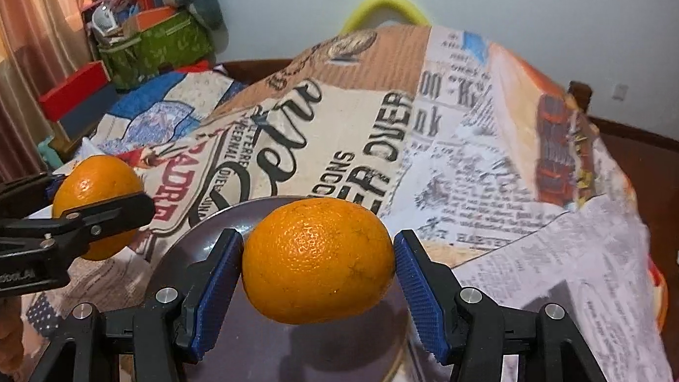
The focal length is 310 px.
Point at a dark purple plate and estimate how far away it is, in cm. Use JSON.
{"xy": [271, 380], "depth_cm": 15.5}
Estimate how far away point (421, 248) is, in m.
0.097
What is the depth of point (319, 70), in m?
0.459
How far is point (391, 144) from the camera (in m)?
0.330
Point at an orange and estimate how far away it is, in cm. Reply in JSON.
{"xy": [318, 260], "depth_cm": 9.4}
